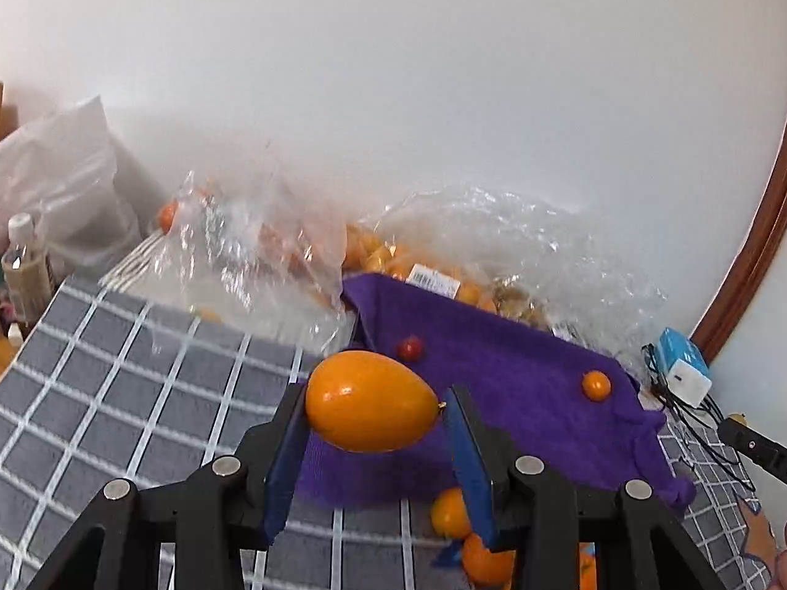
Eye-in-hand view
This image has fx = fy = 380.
How wide should I open the fingers to get around the egg-shaped orange fruit (m)? Leave out the unit. 0.040
Estimate how far the egg-shaped orange fruit located at [371, 401] lies from the grey checked cloth located at [93, 363] in the physical scene. Answer in m. Leave out the unit. 0.224
Which one's further back, the grey checked cloth or the egg-shaped orange fruit? grey checked cloth
